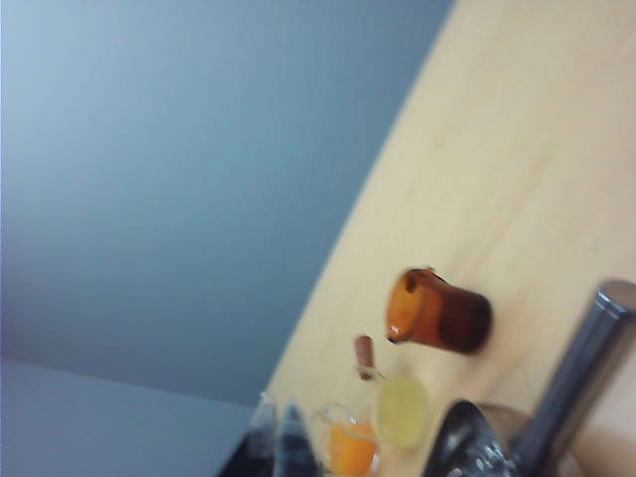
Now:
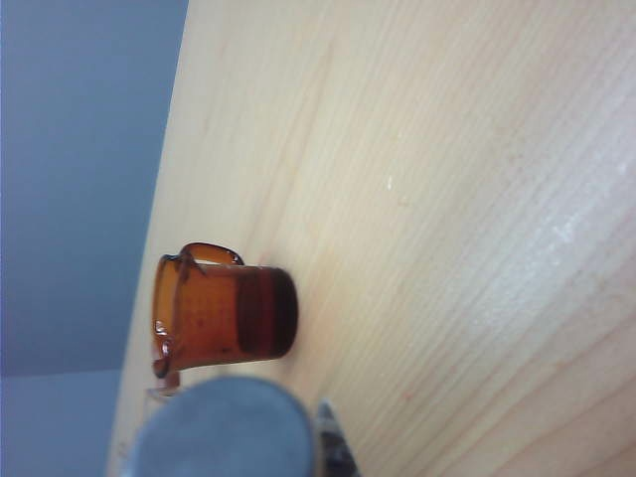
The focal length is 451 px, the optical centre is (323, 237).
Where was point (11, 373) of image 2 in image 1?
[148, 380]
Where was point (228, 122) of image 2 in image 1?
[435, 193]
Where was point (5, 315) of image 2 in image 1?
[159, 327]
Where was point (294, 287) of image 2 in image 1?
[491, 306]
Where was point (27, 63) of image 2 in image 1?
[234, 129]
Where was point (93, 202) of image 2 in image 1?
[253, 245]
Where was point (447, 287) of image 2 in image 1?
hidden
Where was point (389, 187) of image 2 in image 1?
[585, 242]
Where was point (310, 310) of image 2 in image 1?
[506, 321]
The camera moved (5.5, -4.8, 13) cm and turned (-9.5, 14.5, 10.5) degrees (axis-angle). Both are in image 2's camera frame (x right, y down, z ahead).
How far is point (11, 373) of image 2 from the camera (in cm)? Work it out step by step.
Match in image 1: (148, 380)
Lens distortion: small
Corrected for the turn = (148, 380) rotated by (9.5, -14.5, -10.5) degrees = (39, 357)
Parallax in x = 39 − 11 = 28 px
Pixels from centre = 39 − 323 = -284 px
Depth = (focal length × move right − pixels from centre × move ahead) ÷ parallax = (451 × 5.5 − (-284) × 13) ÷ 28 = (2480.5 − (-3692)) ÷ 28 = 6172.5 ÷ 28 = 220.4 cm
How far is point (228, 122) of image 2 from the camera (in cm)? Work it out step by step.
Match in image 1: (435, 193)
Lens distortion: small
Corrected for the turn = (435, 193) rotated by (9.5, -14.5, -10.5) degrees = (304, 108)
Parallax in x = 304 − 228 = 76 px
Pixels from centre = 304 − 323 = -19 px
Depth = (focal length × move right − pixels from centre × move ahead) ÷ parallax = (451 × 5.5 − (-19) × 13) ÷ 76 = (2480.5 − (-247)) ÷ 76 = 2727.5 ÷ 76 = 35.9 cm
